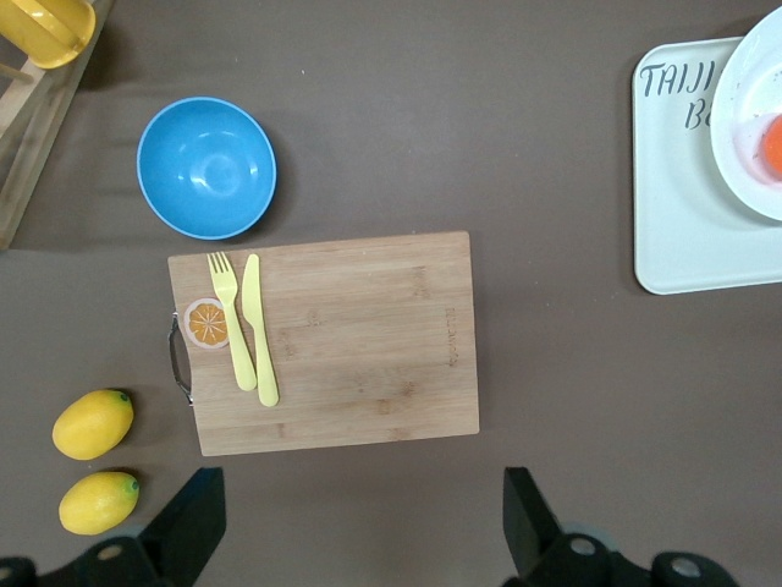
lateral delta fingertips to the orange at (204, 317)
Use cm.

20.1 cm to the left

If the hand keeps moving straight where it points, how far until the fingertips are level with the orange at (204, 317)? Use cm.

36.2 cm

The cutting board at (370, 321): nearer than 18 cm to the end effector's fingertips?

No

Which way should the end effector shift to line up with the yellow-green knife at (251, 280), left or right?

Left

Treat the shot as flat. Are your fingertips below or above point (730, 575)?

Above

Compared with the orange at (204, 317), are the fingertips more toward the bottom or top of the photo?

Bottom

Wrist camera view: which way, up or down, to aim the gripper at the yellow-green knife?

Up

